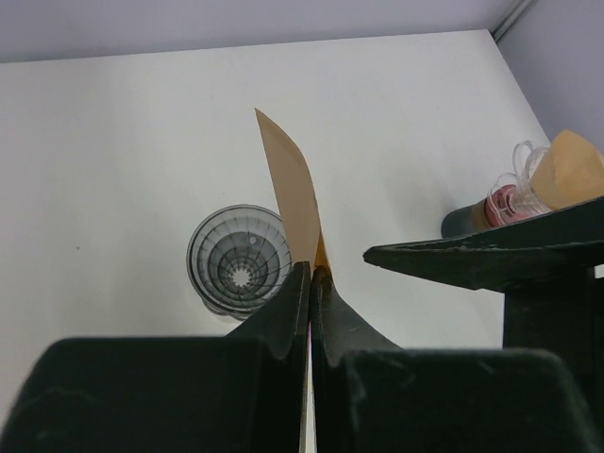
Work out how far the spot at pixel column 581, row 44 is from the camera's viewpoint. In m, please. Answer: 0.74
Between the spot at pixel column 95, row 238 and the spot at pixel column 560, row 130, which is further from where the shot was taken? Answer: spot at pixel column 560, row 130
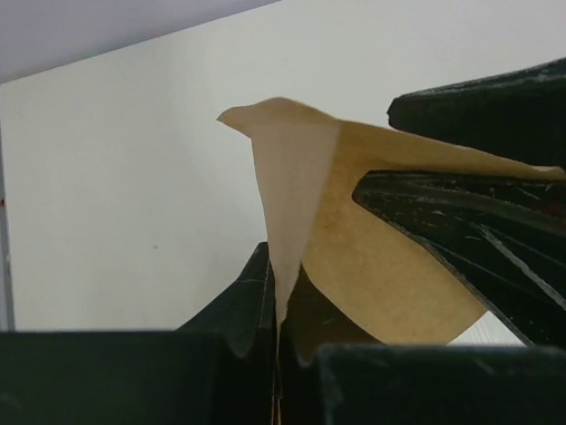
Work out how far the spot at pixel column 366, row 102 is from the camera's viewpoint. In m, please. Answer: 0.59
